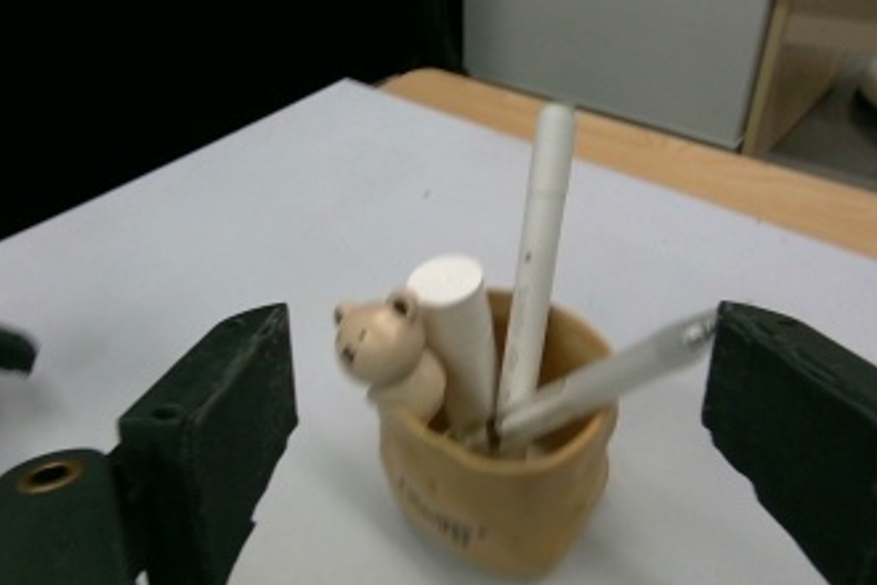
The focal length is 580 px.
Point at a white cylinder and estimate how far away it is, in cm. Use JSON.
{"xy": [447, 277], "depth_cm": 18.0}
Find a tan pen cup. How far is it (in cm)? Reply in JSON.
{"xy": [498, 506], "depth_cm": 16.7}
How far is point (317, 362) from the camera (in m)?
0.297
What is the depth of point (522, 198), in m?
0.384
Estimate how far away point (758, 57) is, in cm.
126.7
